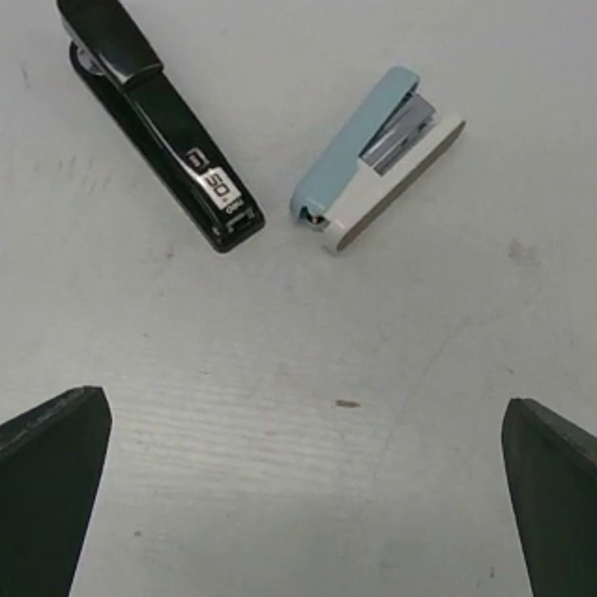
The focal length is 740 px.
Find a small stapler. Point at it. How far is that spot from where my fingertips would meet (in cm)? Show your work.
Where the fingertips would meet: pixel (302, 411), depth ≈ 14.9 cm
Small stapler: pixel (395, 131), depth ≈ 39.5 cm
Ahead = object depth − fingertip depth = 39.5 − 14.9 = 24.6 cm
Right of the fingertips ≈ 4.2 cm
Down from the fingertips ≈ -12.1 cm
Total distance = √(ahead² + right² + down²) = √(24.6² + 4.2² + (-12.1)²) = 27.7 cm
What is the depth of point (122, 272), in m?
0.392
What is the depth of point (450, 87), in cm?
42.9
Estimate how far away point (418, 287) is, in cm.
40.2
